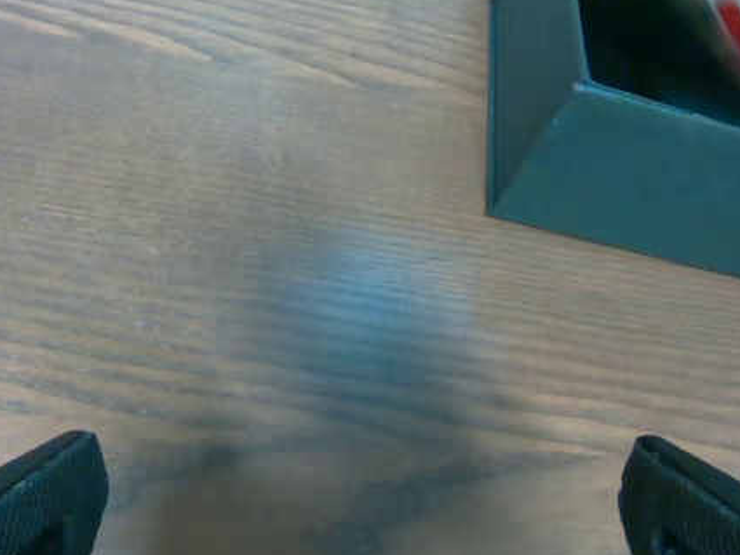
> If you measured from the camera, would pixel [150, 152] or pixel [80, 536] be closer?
Pixel [80, 536]
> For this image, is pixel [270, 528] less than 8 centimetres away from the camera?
No
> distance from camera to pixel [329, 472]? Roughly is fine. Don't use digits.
Nineteen centimetres
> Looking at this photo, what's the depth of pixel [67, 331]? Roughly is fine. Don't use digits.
Nineteen centimetres
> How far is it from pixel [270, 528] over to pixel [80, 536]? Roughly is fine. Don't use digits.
Nine centimetres
